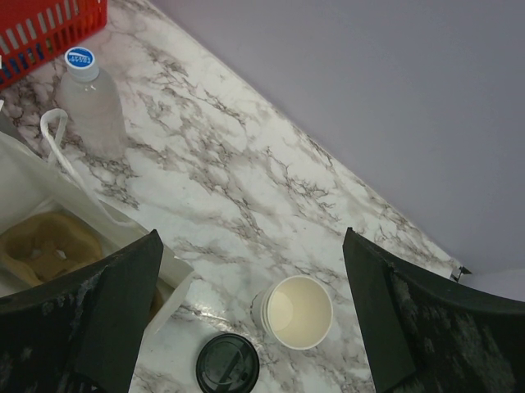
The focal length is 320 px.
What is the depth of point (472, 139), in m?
0.462
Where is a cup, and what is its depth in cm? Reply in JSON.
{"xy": [292, 310], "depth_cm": 50.5}
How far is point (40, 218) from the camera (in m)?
0.428
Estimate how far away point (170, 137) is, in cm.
57.0
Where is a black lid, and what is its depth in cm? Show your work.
Pixel: (228, 359)
Edge pixels: (197, 363), (258, 363)
Span in the image = 258 - 197 = 61 px
True span ~ 9.0 cm
Depth = focal length * true span / span in the image = 320 * 9.0 / 61 = 47.2 cm
